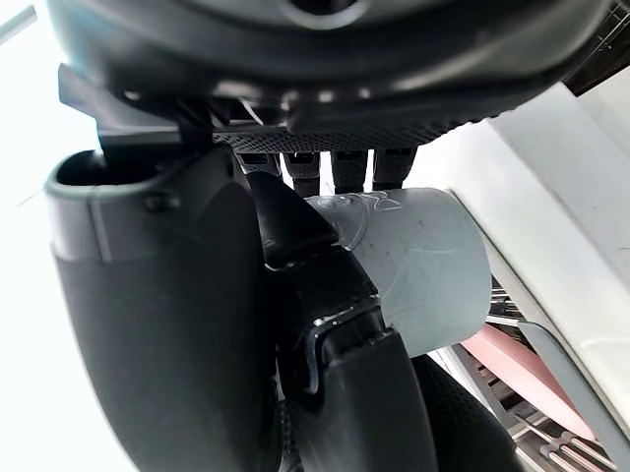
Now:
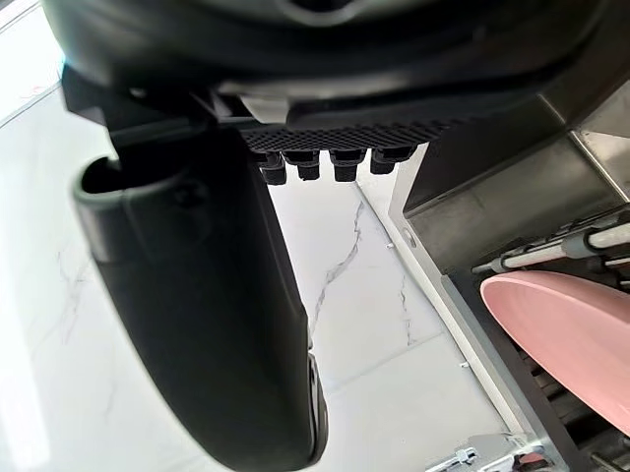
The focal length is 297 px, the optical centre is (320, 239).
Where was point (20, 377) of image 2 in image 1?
hidden
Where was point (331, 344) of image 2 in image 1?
hidden
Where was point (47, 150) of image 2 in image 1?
hidden
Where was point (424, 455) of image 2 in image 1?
hidden
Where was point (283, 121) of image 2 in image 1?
on the gripper
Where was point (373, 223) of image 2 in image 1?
hidden
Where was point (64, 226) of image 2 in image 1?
hidden
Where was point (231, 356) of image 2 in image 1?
on the gripper
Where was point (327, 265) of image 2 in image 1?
hidden
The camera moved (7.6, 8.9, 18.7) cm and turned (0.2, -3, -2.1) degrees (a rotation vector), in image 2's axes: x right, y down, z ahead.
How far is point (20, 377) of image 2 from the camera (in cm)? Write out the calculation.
Same point in image 1: hidden, so can't triangulate
Depth by eye ≈ 54.4 cm
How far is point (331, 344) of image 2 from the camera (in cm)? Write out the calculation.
Same point in image 1: hidden, so can't triangulate
Depth by eye ≈ 46.8 cm
